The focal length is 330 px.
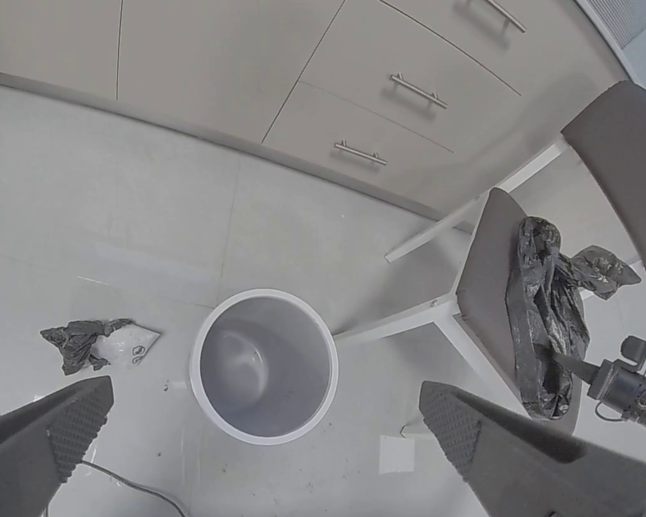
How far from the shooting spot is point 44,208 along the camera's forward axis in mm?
553

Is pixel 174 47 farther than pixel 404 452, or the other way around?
pixel 404 452

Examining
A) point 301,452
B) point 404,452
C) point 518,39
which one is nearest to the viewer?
point 518,39

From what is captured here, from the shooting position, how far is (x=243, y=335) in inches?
27.07

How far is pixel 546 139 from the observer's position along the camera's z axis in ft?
2.484

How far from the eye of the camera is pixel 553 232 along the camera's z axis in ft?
1.742

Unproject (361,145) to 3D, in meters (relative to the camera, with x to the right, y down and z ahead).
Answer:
(0.101, -0.280, 0.798)

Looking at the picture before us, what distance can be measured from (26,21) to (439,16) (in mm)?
809

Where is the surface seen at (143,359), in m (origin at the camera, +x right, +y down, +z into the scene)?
(-0.351, 0.212, 0.585)

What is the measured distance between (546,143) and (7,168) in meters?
1.353

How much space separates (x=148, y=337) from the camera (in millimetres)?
539

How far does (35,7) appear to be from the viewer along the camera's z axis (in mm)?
359

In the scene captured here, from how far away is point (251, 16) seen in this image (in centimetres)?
47.5

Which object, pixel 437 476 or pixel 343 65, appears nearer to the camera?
pixel 343 65

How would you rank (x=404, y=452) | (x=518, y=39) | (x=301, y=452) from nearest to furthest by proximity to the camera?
(x=518, y=39)
(x=301, y=452)
(x=404, y=452)

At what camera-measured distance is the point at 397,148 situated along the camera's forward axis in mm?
811

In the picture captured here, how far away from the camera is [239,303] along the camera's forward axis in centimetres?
49.9

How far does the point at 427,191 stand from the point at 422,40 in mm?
505

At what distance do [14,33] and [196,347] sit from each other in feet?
2.452

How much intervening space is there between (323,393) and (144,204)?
56.9 centimetres

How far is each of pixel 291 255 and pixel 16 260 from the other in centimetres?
65.1

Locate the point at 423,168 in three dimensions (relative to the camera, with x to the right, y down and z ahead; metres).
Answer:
(0.280, -0.241, 0.880)

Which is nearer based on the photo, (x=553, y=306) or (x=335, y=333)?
(x=553, y=306)
